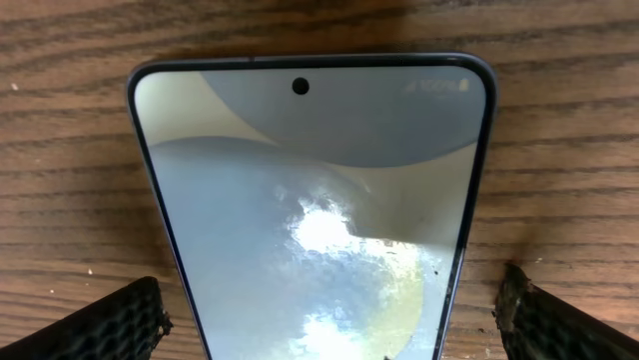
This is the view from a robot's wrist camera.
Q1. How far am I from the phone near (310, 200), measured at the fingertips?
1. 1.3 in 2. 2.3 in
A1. 1

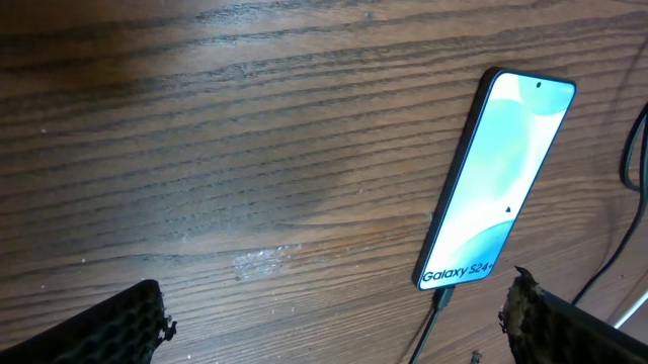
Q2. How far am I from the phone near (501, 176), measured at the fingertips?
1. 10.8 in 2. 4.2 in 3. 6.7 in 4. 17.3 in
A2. 3

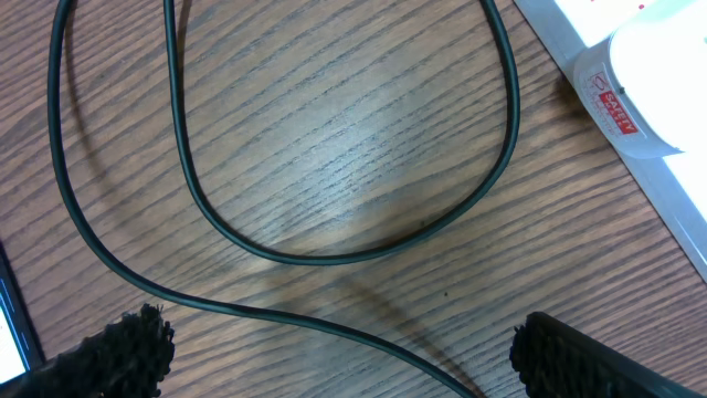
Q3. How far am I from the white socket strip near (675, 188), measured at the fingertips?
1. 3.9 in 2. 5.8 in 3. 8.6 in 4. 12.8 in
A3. 2

